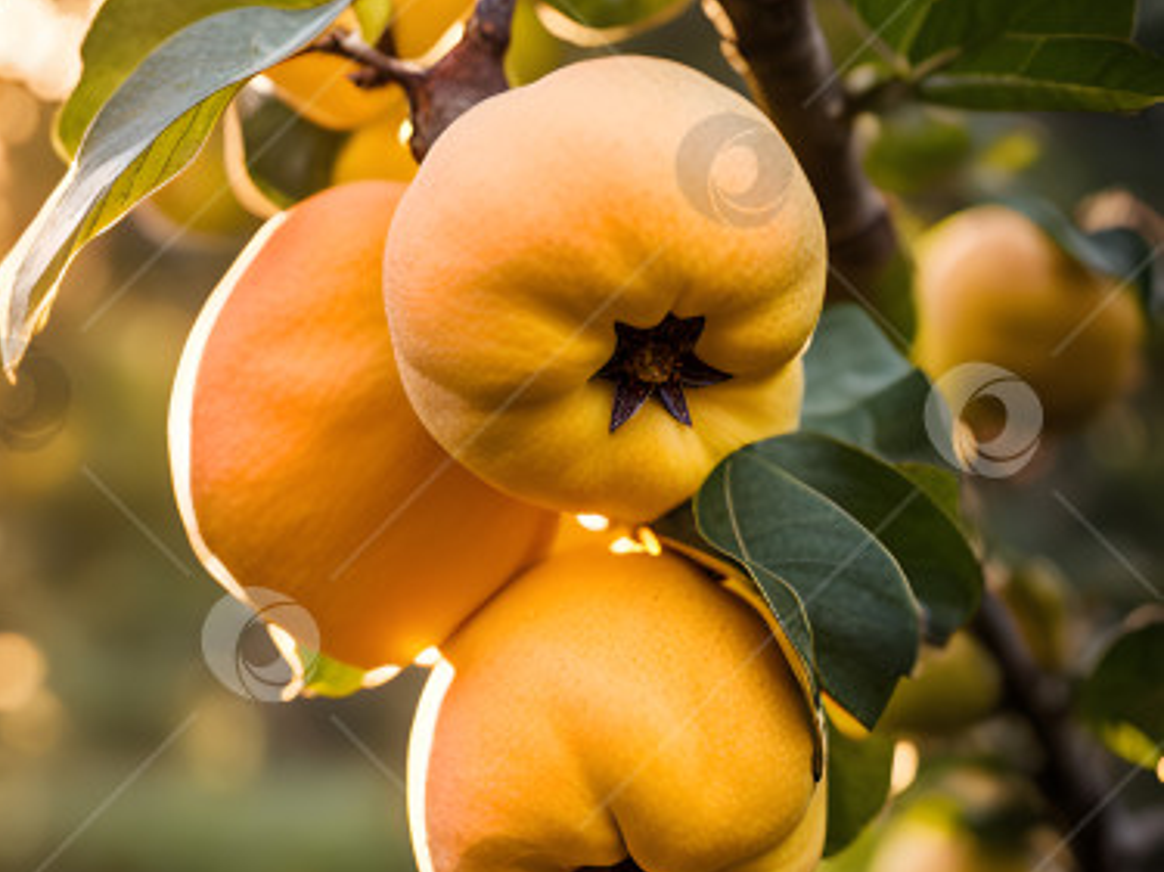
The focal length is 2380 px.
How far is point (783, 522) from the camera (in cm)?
41.9
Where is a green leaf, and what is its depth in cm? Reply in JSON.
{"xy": [150, 138], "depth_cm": 39.9}
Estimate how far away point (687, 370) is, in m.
0.433
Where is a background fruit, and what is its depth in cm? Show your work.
Location: (333, 445)
Edge pixels: (259, 240), (408, 662)
Apparent span = √((408 − 259)² + (662 − 240)²) = 448 px
Actual span ≈ 8.4 cm
Distance = focal length × actual span ÷ apparent span = 2380 × 8.4 ÷ 448 = 44.6 cm
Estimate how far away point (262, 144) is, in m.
0.554
